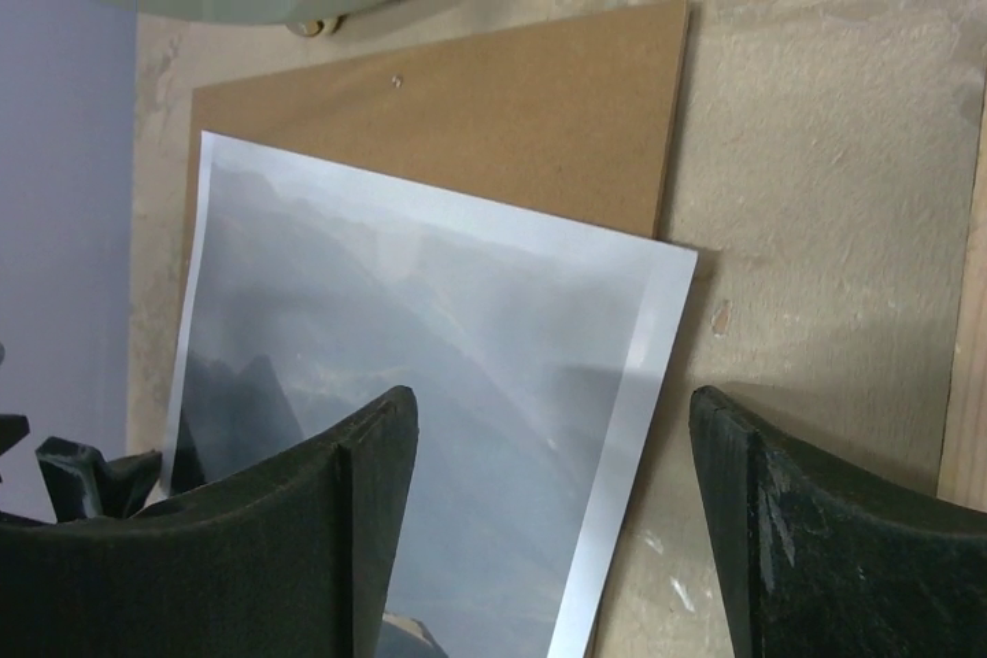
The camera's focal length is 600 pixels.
Prompt: Along the gripper's forward direction, how far do the fingertips have left to the brown board at <516, 125>, in meters? Format: JSON
Response: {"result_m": 0.089}

Prompt: To grab the brown board at <516, 125>, do I steer left or right? Format: JSON
Response: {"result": "left"}

